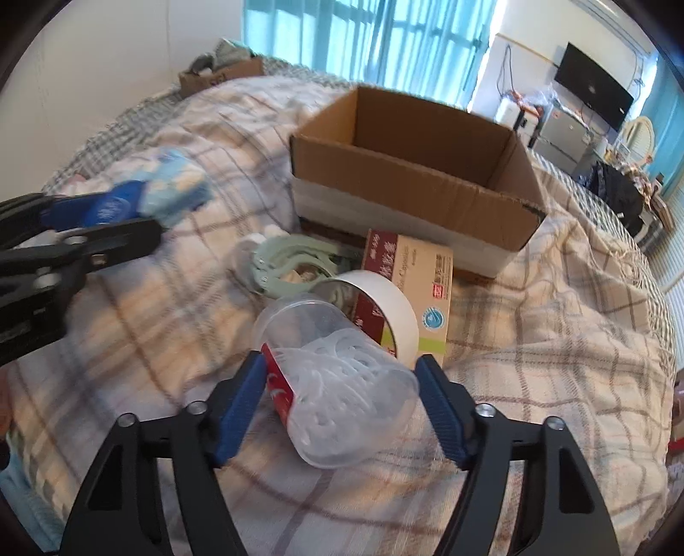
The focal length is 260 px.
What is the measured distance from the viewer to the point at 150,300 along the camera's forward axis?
135 millimetres

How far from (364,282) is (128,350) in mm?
156

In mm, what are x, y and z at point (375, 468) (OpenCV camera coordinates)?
(17, 94, 112)

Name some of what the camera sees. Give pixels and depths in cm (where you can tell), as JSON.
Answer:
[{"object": "clear plastic jar", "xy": [337, 380]}, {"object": "pale green clip", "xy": [290, 261], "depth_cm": 18.2}, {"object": "white tape roll", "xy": [376, 312]}]

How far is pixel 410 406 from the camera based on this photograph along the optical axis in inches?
4.41

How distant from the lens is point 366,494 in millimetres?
103

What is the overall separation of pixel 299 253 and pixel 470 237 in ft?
0.46

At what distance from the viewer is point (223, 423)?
6.6cm

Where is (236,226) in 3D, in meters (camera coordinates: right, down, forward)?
(-0.096, -0.054, 0.222)

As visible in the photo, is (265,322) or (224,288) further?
(224,288)

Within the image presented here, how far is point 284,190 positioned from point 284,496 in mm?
278

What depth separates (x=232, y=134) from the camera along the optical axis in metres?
0.27

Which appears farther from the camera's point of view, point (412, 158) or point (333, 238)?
point (412, 158)

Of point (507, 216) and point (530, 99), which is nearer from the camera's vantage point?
point (507, 216)

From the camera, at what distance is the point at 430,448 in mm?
120

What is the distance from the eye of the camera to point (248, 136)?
279mm

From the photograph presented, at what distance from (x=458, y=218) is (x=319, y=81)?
0.58 meters

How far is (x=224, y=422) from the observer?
67 mm
